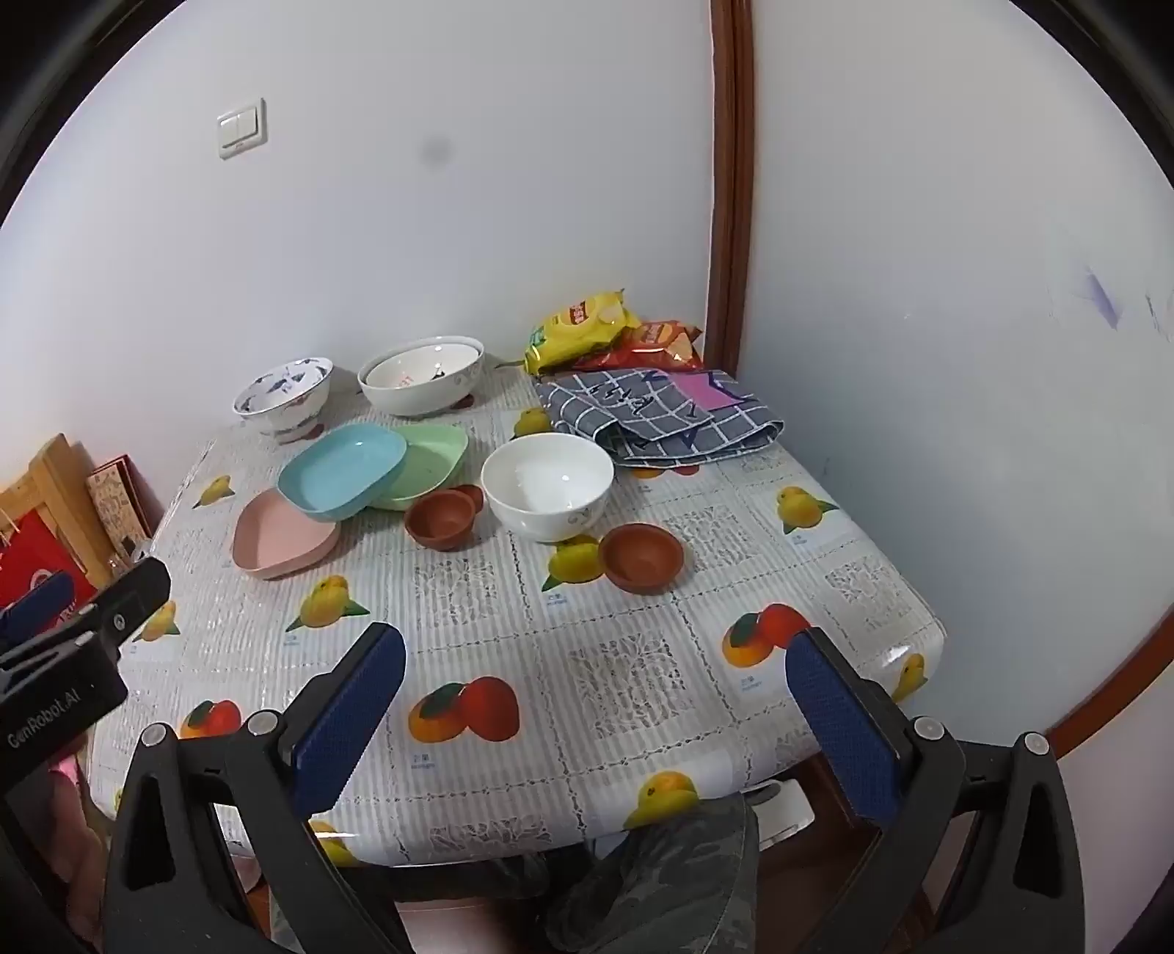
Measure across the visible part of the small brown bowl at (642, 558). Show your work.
True size ≈ 7.1 cm
Opposite edges: (600, 558), (683, 558)
Size in pixels = 683 - 600 = 83 px
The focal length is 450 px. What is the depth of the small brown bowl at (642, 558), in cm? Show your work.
Distance = focal length × true size / size in pixels = 450 × 7.1 / 83 = 38.5 cm
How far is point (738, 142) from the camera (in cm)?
56.7
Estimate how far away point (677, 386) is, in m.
0.588
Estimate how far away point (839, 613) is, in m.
0.353
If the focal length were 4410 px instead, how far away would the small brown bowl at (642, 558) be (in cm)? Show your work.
Distance = focal length × true size / size in pixels = 4410 × 7.1 / 83 = 377.2 cm
